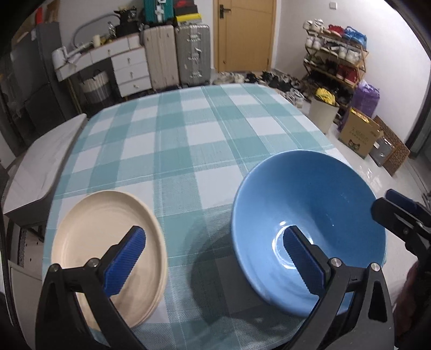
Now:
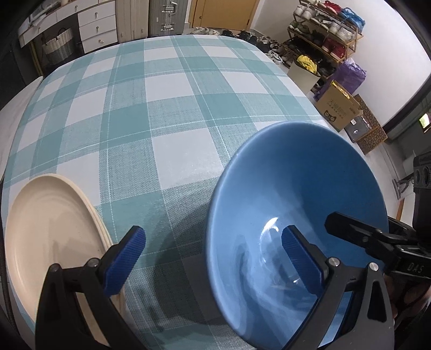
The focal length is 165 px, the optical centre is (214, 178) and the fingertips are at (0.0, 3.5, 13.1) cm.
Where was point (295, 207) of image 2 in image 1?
[304, 218]
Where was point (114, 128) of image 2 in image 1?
[164, 164]
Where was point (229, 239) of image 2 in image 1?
[251, 242]
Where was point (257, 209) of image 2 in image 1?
[273, 217]
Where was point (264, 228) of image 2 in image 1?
[278, 233]
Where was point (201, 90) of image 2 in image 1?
[231, 135]
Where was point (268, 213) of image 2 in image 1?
[282, 221]
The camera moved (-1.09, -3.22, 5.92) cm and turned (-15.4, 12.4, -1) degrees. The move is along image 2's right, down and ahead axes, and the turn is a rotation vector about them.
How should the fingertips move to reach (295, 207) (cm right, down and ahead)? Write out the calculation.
Same point in image 1: (304, 218)
Lens distortion: too large to triangulate
Depth by eye ≈ 15.5 cm
Right of the camera ≈ 8.4 cm
Down from the camera ≈ 3.0 cm
From the fingertips = (right, down, depth) - fingertips = (8.4, 3.0, 15.5) - (0.0, 3.5, 13.1) = (8.4, -0.5, 2.4) cm
If I closed now, would that point be between the fingertips? no
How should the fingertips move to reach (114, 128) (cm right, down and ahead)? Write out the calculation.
Same point in image 1: (164, 164)
Lens distortion: too large to triangulate
Depth by eye ≈ 18.9 cm
Right of the camera ≈ -13.7 cm
Down from the camera ≈ -6.8 cm
From the fingertips = (right, down, depth) - fingertips = (-13.7, -6.8, 18.9) - (0.0, 3.5, 13.1) = (-13.7, -10.3, 5.8) cm
If I closed now, would that point be between the fingertips? no
